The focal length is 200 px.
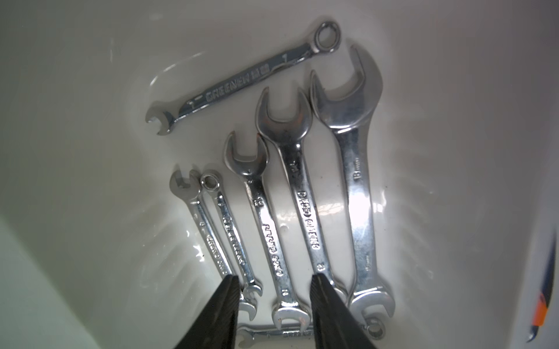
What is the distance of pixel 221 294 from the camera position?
0.078 m

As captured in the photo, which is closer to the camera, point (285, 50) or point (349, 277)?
point (285, 50)

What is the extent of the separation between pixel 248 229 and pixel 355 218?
0.235ft

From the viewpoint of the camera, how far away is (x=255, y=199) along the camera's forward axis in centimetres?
12.8

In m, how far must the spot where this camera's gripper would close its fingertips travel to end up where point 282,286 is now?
0.063

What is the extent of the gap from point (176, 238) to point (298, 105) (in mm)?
112

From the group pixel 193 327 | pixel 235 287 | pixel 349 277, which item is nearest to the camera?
pixel 193 327

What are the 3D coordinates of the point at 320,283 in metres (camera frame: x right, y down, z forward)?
(0.019, 0.045, 0.084)

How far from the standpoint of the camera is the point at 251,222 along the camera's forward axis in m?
0.134

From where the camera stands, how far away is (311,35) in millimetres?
94

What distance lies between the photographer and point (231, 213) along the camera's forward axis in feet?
0.434

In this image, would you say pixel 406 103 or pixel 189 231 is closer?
pixel 406 103

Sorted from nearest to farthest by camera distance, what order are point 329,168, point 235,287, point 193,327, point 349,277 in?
1. point 193,327
2. point 235,287
3. point 329,168
4. point 349,277

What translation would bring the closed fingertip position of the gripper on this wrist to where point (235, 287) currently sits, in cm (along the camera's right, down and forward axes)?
(-1.9, 0.0, -0.4)

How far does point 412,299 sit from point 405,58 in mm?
139

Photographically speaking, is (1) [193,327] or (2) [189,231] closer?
(1) [193,327]

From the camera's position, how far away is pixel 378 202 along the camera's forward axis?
0.122 m

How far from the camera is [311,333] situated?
6.45 inches

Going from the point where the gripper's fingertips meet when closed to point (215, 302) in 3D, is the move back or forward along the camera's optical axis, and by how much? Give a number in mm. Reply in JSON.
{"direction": "back", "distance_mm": 21}

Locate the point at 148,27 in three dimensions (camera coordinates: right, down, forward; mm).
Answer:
(-63, -66, 95)

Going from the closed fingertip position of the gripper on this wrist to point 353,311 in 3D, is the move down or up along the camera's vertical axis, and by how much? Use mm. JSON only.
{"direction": "down", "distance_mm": 50}

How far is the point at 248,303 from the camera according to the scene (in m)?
0.157

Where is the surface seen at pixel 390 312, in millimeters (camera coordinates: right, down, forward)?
(85, 99, 147)

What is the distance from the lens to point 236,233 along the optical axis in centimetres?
13.7

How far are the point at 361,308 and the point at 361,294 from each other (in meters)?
0.013

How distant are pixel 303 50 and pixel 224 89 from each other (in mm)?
45

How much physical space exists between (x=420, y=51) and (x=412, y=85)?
0.013 meters
